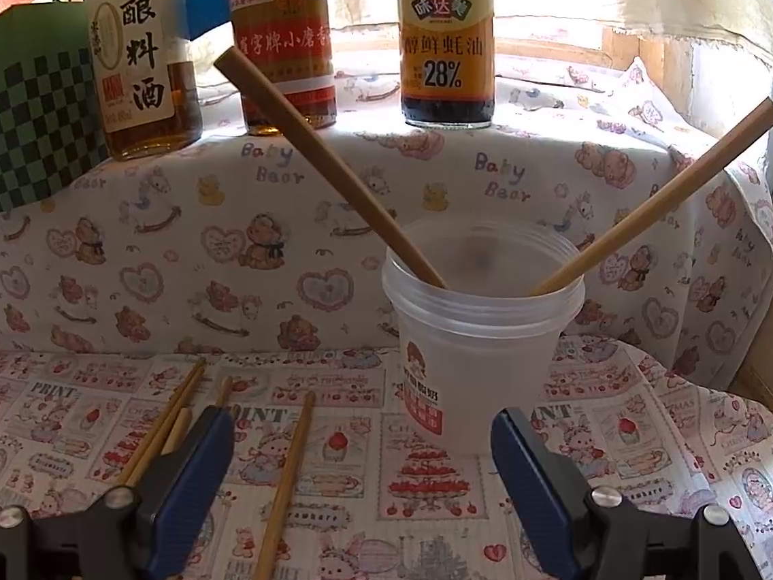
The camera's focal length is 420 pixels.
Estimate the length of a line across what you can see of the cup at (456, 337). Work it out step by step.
Actual size ~ 12.6 cm
Endpoints: (416, 424), (512, 221)
Size in pixels = sqrt((512 - 416)**2 + (424 - 221)**2) = 225 px
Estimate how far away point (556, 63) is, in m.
0.306
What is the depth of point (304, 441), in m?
0.226
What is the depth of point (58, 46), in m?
0.180
